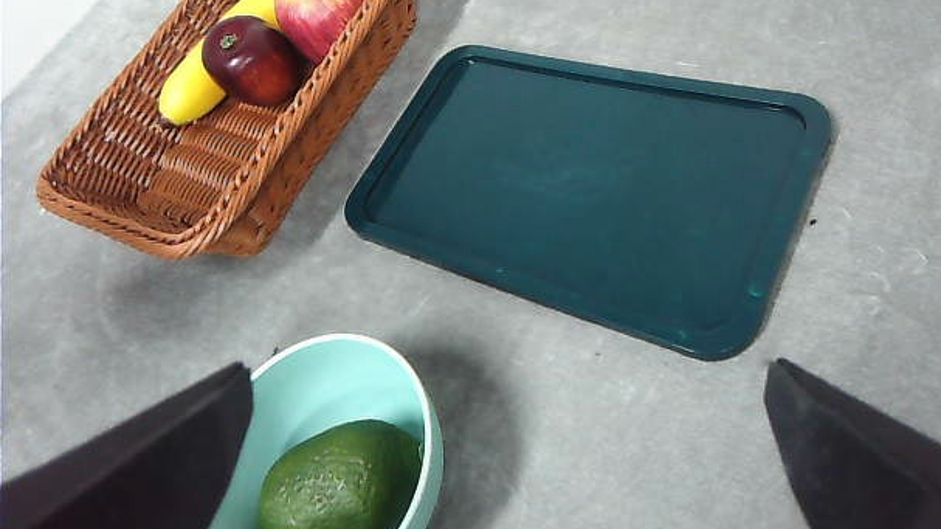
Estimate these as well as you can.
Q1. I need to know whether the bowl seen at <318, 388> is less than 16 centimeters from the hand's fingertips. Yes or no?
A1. no

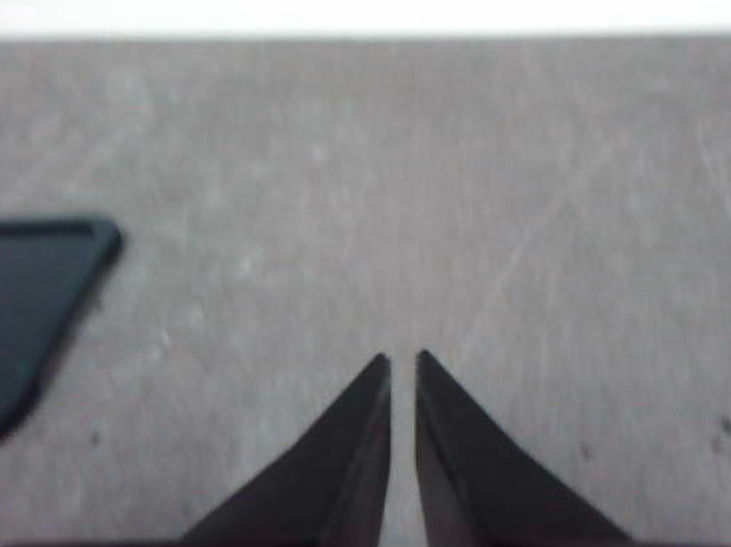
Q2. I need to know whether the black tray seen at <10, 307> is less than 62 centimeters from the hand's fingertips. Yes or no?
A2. yes

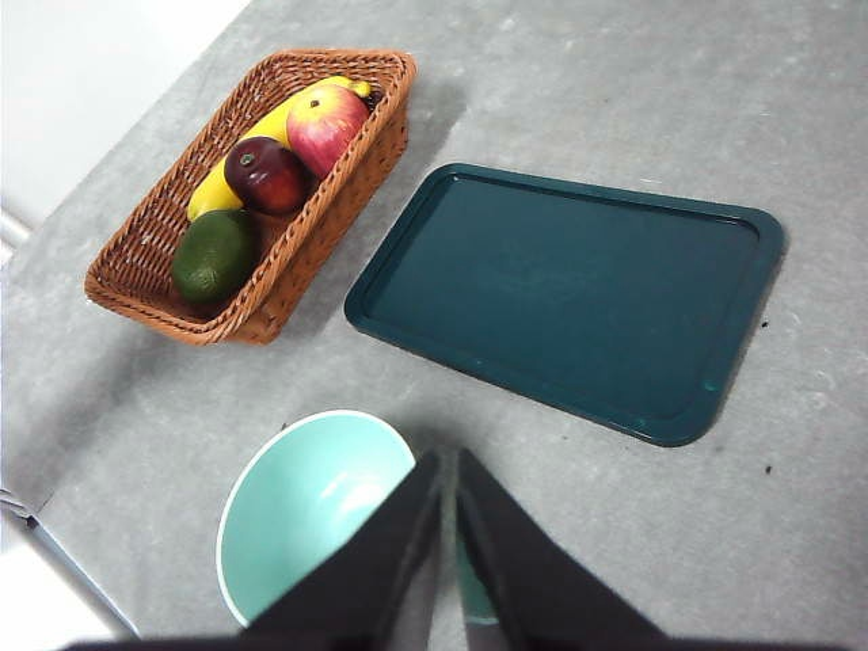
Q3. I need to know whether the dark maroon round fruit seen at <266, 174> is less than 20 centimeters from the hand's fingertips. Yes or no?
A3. no

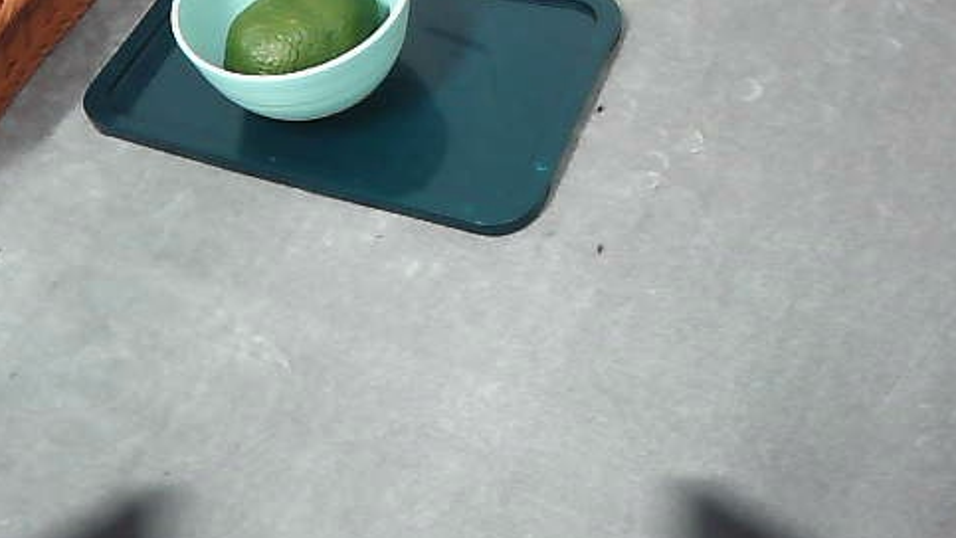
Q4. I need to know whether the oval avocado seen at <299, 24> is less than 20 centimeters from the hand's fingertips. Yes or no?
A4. no

